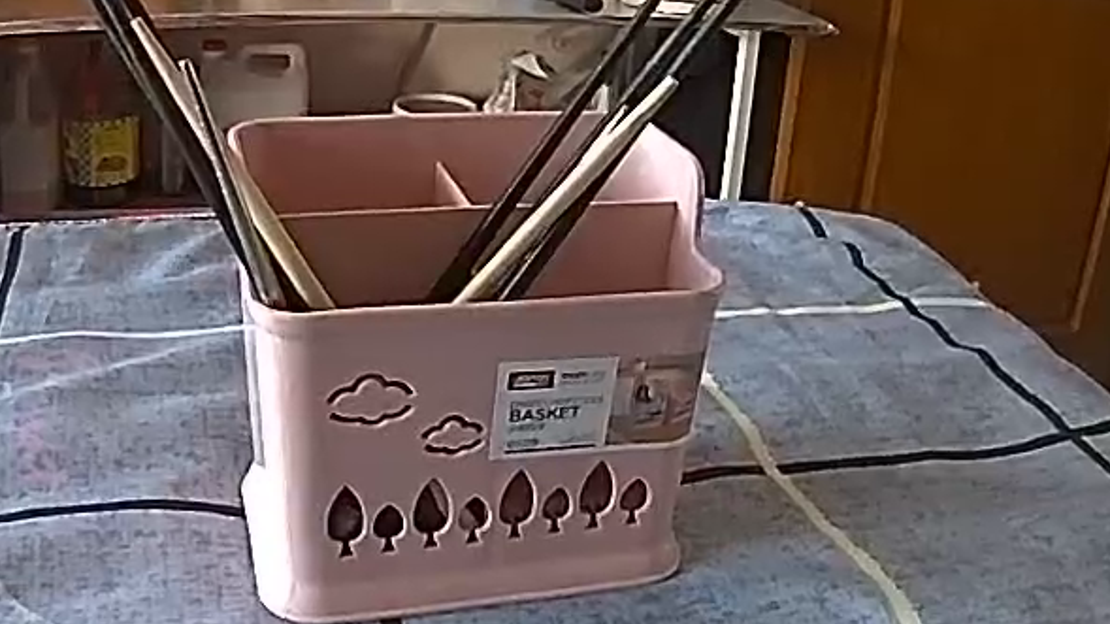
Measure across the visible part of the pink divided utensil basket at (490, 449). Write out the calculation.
True size ≈ 17.1 cm
Edges: (472, 115), (490, 601)
Size in pixels = √((490 - 472)² + (601 - 115)²) = 486 px
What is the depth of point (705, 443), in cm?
48.0
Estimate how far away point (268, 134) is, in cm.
38.7
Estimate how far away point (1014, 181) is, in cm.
170.3
